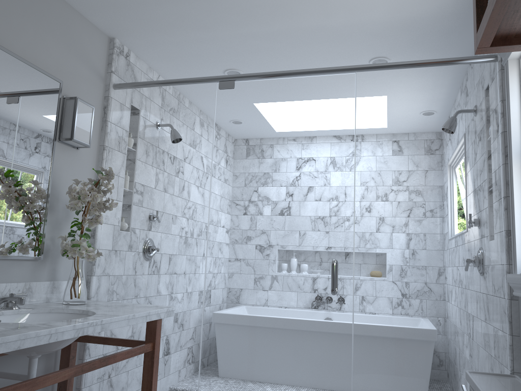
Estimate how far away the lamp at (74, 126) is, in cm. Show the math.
Edge pixels: (78, 97), (74, 147)
Physical span ≈ 28.9 cm
Span in the image = √((78 - 74)² + (147 - 97)²) = 50 px
Focal length ≈ 450 px
Distance = focal length · physical span / span in the image = 450 · 28.9 / 50 = 260.1 cm
